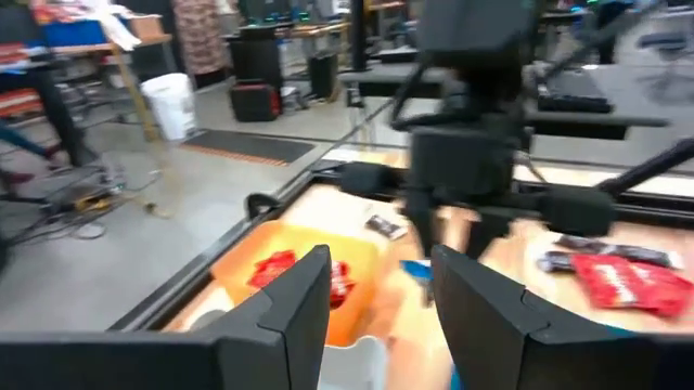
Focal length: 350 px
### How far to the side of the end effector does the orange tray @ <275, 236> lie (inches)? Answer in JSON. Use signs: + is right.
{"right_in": -4.8}

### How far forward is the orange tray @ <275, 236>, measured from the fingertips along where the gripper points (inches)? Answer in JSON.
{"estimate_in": 14.7}

